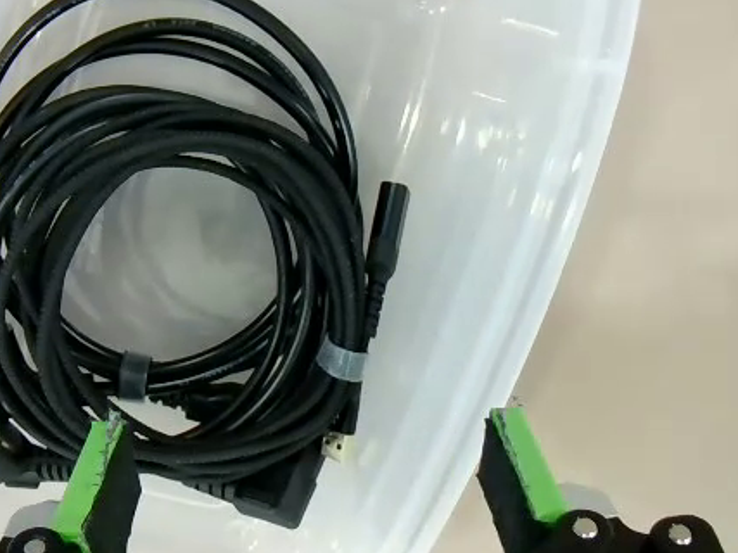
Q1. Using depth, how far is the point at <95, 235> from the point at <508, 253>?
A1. 6.6 inches

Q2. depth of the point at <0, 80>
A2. 7.9 inches

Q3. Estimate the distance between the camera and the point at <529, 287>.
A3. 6.5 inches

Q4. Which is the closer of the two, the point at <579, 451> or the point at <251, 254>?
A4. the point at <251, 254>

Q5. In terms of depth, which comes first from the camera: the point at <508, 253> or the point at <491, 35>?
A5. the point at <508, 253>

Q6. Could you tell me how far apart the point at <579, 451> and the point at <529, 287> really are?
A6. 8.2 inches

